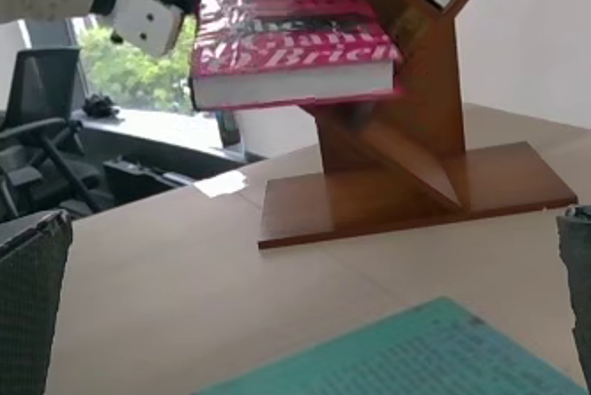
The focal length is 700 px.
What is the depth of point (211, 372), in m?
0.479
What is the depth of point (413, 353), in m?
0.407
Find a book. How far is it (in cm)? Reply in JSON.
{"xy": [294, 52], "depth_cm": 52.6}
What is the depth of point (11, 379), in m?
0.078
